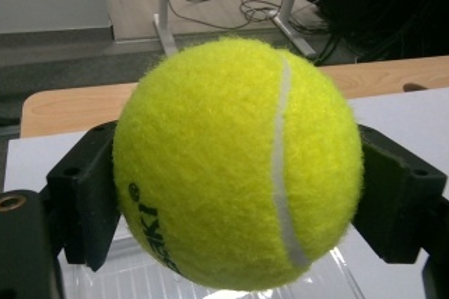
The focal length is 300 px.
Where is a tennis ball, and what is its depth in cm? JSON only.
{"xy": [237, 150], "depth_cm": 5.0}
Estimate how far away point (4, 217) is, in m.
0.067
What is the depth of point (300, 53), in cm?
181.6
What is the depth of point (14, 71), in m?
1.412
